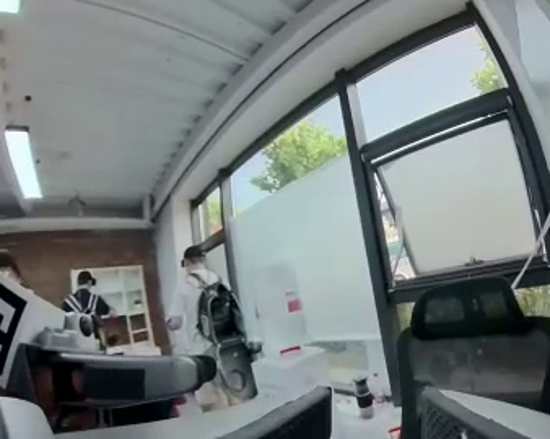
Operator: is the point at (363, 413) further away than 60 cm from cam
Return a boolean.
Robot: true
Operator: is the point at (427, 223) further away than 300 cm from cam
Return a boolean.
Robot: false
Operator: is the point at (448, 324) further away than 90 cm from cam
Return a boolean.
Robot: false
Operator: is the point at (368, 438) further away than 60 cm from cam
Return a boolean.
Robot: true
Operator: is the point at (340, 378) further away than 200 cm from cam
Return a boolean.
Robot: false
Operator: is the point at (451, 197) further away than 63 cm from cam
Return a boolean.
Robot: true
